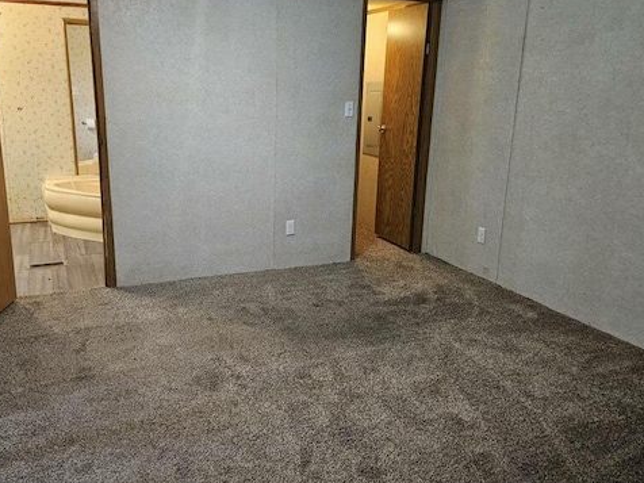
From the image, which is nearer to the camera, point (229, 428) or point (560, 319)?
point (229, 428)

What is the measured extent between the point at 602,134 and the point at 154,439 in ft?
9.28

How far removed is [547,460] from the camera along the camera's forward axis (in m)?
2.15

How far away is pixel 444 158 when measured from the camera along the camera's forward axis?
438cm

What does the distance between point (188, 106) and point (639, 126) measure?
8.79ft

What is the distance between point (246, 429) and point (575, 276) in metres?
2.27

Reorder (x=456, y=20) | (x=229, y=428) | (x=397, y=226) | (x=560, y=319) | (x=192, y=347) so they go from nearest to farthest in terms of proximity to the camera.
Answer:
(x=229, y=428)
(x=192, y=347)
(x=560, y=319)
(x=456, y=20)
(x=397, y=226)

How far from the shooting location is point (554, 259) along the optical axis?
3.54m

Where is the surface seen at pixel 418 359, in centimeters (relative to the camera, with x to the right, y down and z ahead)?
(50, 62, 289)

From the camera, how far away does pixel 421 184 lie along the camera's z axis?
4586 millimetres

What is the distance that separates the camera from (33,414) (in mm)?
2253

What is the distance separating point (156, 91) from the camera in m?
3.48

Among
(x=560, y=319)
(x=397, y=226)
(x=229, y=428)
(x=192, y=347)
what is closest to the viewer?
(x=229, y=428)

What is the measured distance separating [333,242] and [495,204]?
127cm

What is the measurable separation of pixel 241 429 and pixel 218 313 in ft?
3.97

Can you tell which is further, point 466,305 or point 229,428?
point 466,305

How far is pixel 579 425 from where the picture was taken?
93.7 inches

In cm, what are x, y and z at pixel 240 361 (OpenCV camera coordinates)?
(-42, 62, 278)

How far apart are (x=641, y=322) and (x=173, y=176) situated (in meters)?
2.97

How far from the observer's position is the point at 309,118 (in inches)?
158

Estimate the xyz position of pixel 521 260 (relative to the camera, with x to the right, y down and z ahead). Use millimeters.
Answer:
(1357, 126, 3789)

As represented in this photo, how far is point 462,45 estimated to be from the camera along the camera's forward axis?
407cm
